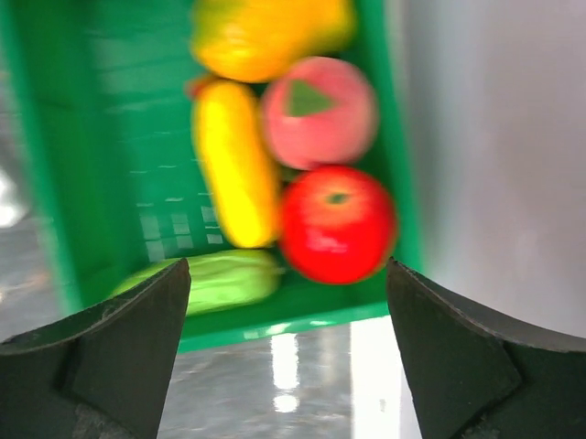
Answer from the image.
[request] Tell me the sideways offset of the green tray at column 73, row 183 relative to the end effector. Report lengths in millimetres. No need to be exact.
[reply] 153 mm to the left.
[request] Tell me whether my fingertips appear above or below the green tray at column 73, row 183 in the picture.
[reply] Below.
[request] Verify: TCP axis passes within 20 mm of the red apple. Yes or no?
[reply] No.
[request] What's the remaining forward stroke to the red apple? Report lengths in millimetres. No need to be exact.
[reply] Roughly 57 mm.
